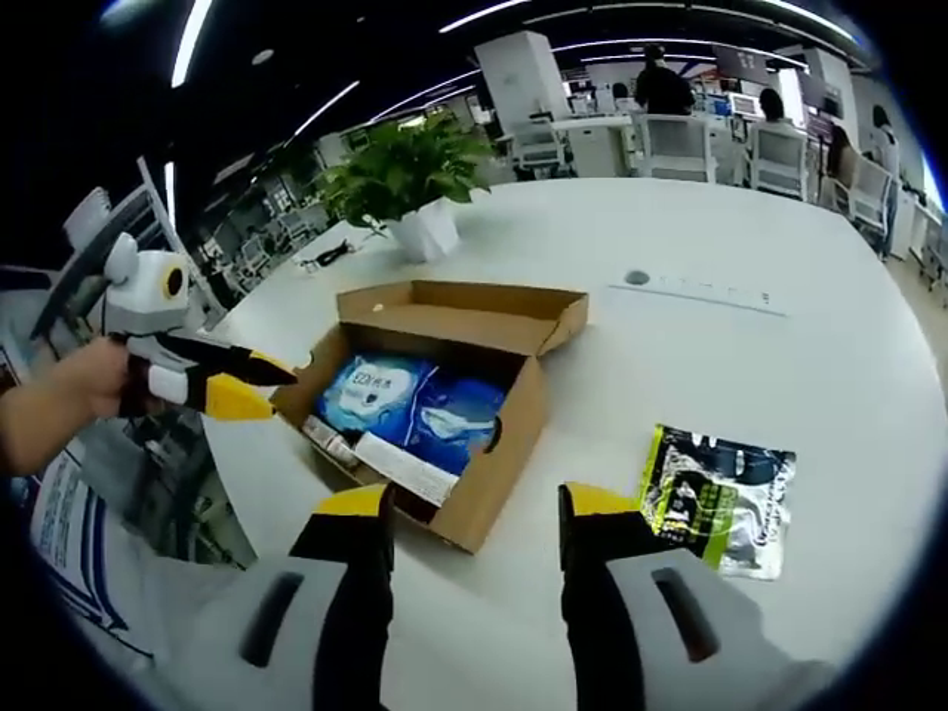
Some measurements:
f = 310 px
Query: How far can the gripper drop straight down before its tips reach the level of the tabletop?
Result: 14.4cm
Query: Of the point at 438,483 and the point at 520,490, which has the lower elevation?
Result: the point at 520,490
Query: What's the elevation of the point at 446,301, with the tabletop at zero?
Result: 2.3cm
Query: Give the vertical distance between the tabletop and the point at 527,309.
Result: 2.2cm
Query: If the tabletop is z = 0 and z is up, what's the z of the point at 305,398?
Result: 5.2cm
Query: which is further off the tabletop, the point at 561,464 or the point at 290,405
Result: the point at 290,405
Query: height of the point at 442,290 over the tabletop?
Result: 3.9cm
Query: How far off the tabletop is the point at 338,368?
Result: 4.2cm
